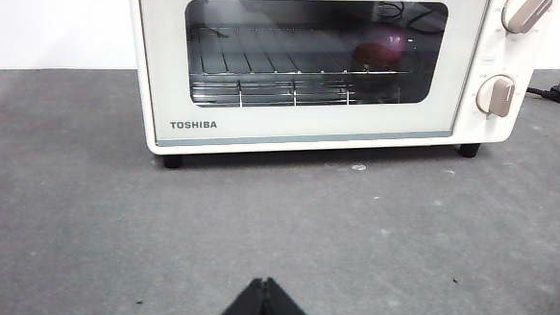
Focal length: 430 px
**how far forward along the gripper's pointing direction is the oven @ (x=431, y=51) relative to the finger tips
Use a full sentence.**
Measured along the approach axis, the fingertips are short of the oven @ (x=431, y=51) by 0.305 m.

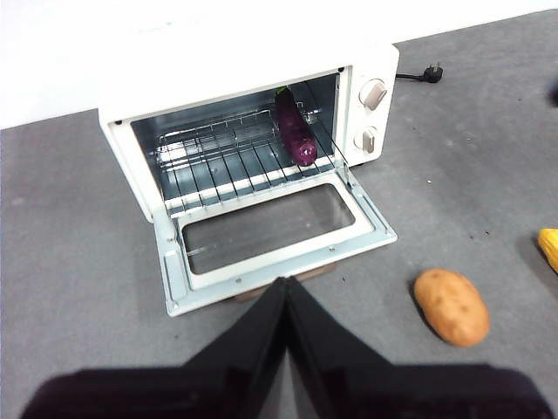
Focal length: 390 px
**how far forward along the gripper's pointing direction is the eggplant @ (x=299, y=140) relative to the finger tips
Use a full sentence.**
Measured along the approach axis, the fingertips are short of the eggplant @ (x=299, y=140) by 0.426 m.

